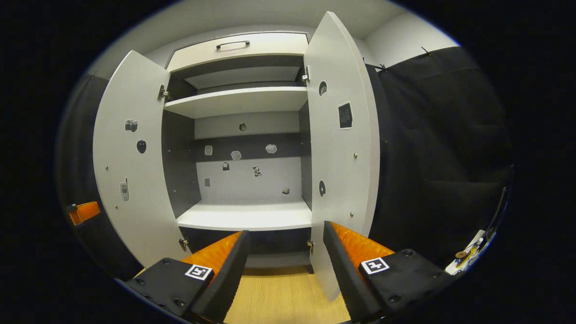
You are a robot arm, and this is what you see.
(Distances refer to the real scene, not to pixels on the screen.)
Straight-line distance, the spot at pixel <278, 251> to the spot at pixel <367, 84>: 685 mm.
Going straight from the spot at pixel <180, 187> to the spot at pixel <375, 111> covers 649 mm.
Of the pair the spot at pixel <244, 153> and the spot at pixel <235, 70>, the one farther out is the spot at pixel <244, 153>.
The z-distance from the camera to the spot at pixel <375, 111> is 159 mm.
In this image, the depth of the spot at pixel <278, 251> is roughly 548 mm.
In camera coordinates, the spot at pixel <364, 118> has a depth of 169 mm.
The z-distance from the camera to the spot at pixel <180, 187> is 489 mm.
